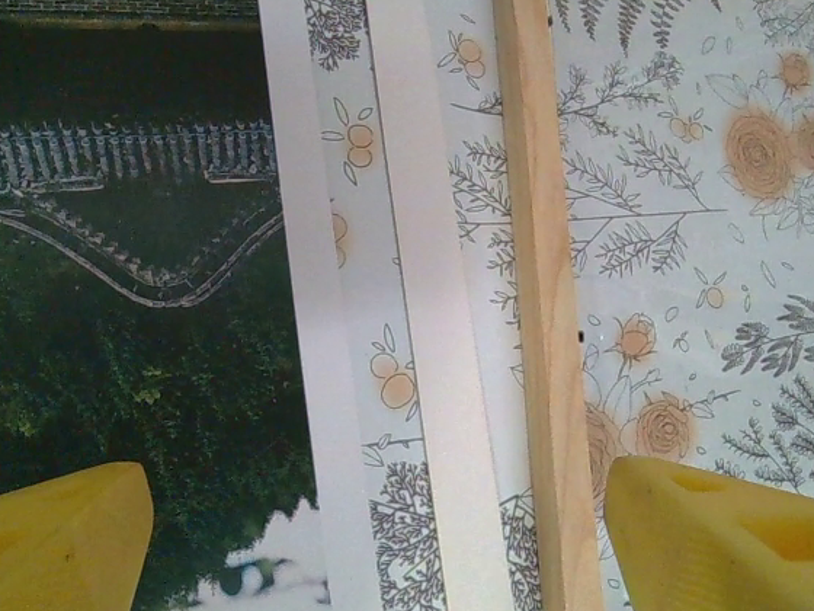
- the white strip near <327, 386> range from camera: 187 millimetres
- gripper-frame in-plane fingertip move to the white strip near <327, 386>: 15 millimetres to the left and 42 millimetres down
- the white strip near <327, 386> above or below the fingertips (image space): above
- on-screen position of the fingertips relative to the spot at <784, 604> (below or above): above
